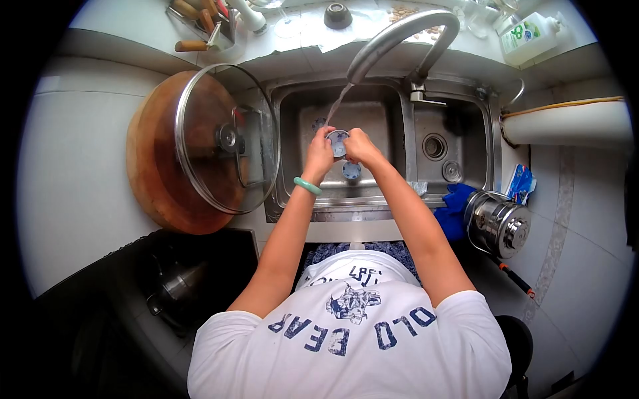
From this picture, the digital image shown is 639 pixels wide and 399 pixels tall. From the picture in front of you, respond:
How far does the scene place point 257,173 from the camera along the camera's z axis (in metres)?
0.562

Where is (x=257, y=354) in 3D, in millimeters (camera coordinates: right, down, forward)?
(-78, 171, 166)

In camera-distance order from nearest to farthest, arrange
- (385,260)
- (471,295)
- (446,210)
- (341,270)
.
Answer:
(471,295), (341,270), (385,260), (446,210)

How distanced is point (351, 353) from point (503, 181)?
2.357 feet

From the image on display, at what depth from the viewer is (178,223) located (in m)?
0.299

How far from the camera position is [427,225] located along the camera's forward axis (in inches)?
12.91

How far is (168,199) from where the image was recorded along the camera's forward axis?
10.82 inches

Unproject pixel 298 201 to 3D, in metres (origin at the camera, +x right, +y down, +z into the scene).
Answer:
(-0.061, 0.004, 0.400)

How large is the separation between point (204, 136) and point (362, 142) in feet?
1.102

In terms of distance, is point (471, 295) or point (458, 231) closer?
point (471, 295)

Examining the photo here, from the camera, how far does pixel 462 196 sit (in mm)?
543

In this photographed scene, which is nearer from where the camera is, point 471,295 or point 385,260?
point 471,295

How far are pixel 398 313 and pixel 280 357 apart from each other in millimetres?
157

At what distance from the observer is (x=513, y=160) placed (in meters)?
0.502

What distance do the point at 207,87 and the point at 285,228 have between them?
1.226 feet

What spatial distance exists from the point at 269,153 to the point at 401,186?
0.396 m

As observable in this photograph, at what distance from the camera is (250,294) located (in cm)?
30.3

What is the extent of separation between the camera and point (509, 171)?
0.511 meters

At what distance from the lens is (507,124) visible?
0.459m

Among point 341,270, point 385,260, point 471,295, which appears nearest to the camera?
point 471,295

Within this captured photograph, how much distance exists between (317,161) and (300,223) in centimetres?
12.9

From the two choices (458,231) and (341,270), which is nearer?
(341,270)

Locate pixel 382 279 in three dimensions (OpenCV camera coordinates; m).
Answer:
(0.102, 0.152, 0.357)
